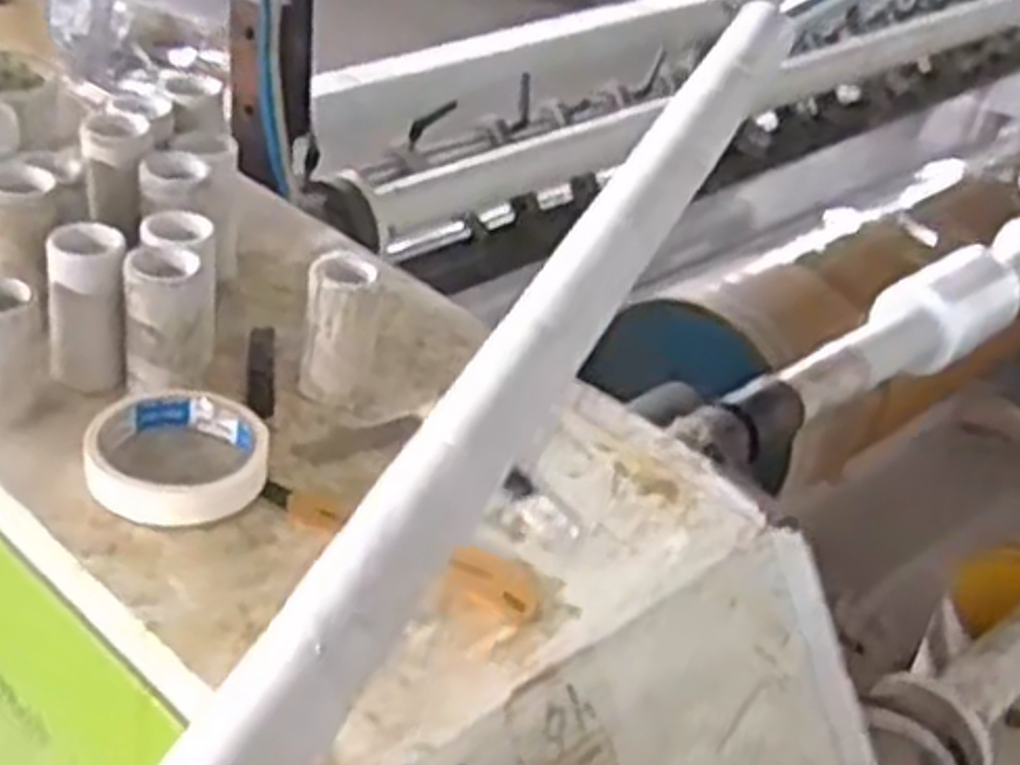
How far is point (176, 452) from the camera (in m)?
0.667
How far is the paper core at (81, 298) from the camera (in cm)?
71.3
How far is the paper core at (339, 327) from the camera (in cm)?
73.0
